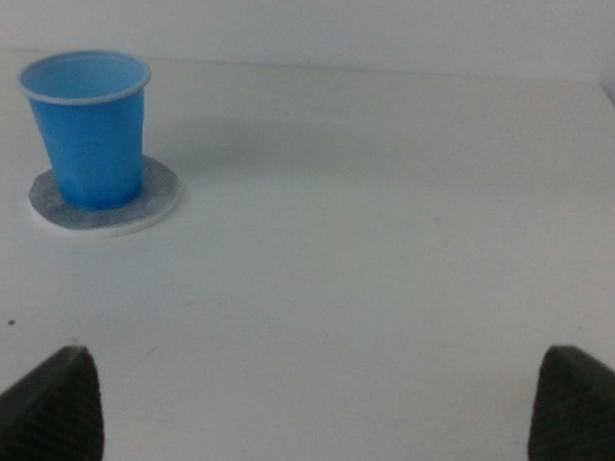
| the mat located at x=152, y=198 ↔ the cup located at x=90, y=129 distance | 71 millimetres |
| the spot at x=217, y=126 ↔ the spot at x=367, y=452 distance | 304 millimetres |
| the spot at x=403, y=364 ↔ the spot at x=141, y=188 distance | 199 millimetres |
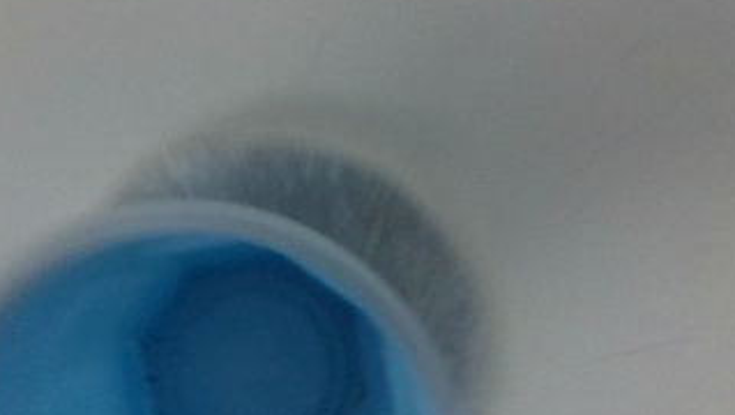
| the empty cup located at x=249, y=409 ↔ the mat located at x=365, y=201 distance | 48 millimetres |
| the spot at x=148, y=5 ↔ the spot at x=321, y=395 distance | 85 millimetres |
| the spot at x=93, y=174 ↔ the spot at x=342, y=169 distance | 50 millimetres |
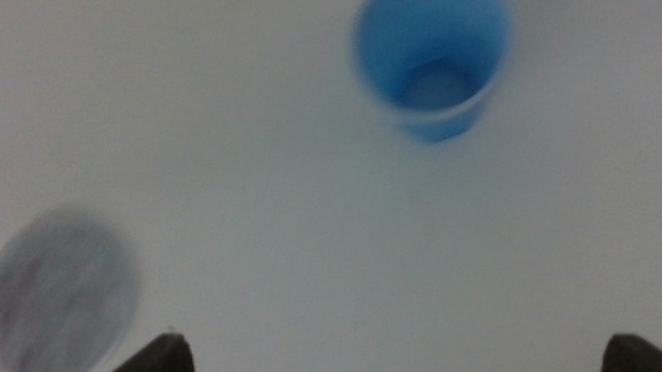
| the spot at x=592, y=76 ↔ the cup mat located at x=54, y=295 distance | 316 millimetres |
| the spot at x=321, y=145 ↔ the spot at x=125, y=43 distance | 142 millimetres |
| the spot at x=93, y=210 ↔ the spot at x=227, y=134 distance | 90 millimetres |
